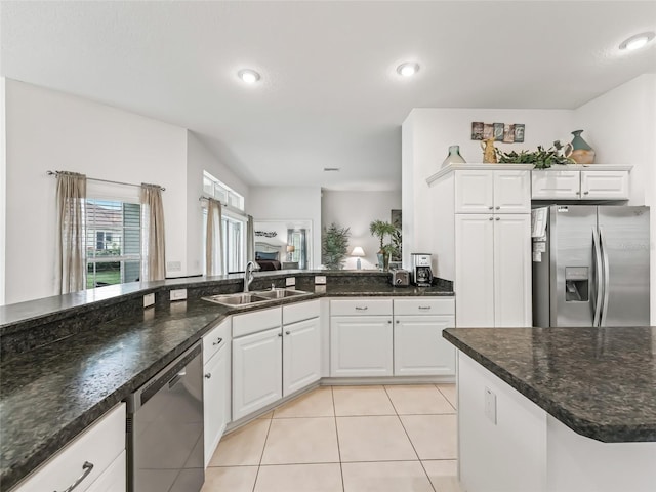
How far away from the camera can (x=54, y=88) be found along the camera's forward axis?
2742 mm

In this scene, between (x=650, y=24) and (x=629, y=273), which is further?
(x=629, y=273)

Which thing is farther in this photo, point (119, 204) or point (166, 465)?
point (119, 204)

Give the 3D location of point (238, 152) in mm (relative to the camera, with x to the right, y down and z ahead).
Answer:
(-1354, -1416, 4508)

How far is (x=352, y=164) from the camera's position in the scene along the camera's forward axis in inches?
206

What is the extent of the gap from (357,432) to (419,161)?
257 cm

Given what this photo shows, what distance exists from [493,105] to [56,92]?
4245mm

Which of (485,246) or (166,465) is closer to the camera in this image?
(166,465)

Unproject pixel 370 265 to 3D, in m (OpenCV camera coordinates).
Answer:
(1.07, 0.50, 7.48)

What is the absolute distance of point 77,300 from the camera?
1.53m

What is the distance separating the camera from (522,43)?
2.11 metres

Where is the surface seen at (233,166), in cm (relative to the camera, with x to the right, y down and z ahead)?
(-168, -141, 529)

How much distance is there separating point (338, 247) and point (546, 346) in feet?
20.2

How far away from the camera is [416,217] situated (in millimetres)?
3193

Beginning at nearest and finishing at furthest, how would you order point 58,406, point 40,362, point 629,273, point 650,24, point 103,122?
point 58,406
point 40,362
point 650,24
point 629,273
point 103,122

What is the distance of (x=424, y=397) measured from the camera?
8.40ft

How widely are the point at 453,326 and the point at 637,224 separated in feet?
5.56

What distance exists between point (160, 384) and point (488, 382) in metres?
1.25

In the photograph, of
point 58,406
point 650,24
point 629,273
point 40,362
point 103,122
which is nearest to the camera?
point 58,406

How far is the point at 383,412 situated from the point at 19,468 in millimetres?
2208

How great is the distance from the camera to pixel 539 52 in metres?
2.22

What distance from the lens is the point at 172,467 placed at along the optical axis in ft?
3.88

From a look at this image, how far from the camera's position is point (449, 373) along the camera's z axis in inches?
108
